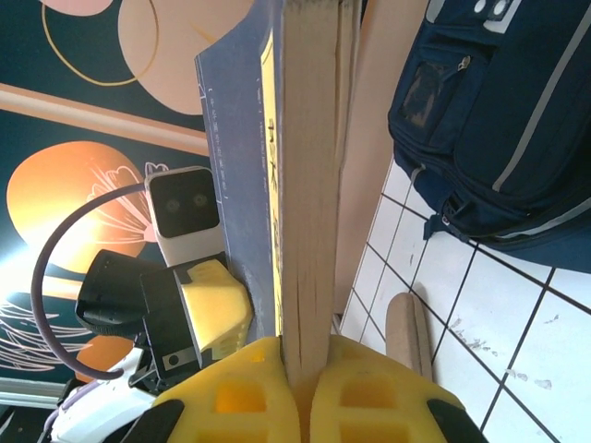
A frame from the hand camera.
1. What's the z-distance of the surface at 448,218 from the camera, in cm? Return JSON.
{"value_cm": 40.7}
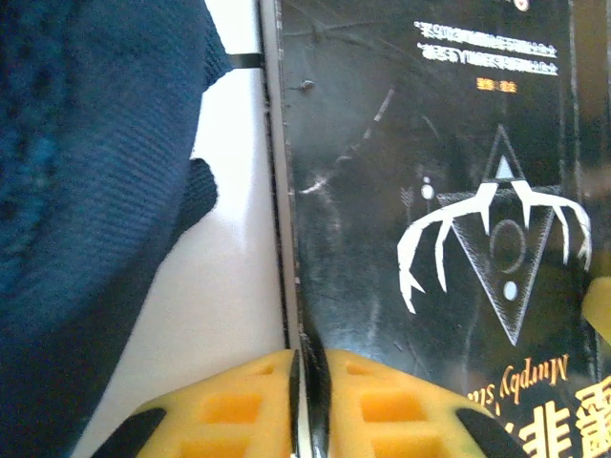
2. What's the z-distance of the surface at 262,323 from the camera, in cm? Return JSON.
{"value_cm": 10.0}
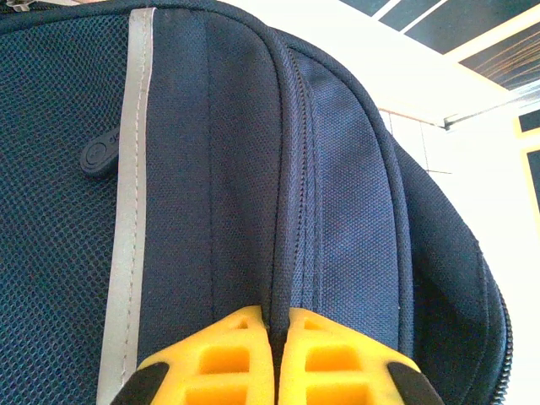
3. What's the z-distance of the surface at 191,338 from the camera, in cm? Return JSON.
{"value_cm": 7.3}
